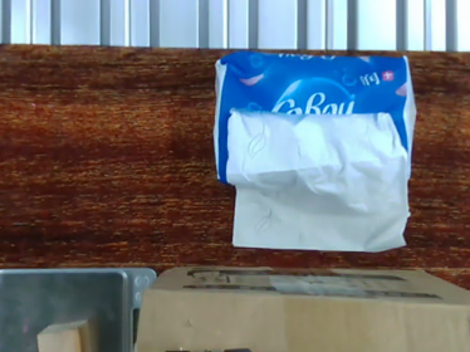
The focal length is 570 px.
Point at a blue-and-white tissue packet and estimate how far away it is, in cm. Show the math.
Location: (317, 111)
Edges: (216, 148), (409, 155)
Size in the image = sqrt((409 - 216)^2 + (155 - 148)^2) = 193 px
Physical size ≈ 13.9 cm
Distance = focal length * physical size / size in the image = 570 * 13.9 / 193 = 41.1 cm
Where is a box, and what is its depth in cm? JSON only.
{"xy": [346, 324], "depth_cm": 31.6}
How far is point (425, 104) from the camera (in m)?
0.47
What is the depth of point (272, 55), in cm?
43.4
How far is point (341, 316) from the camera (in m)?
0.32
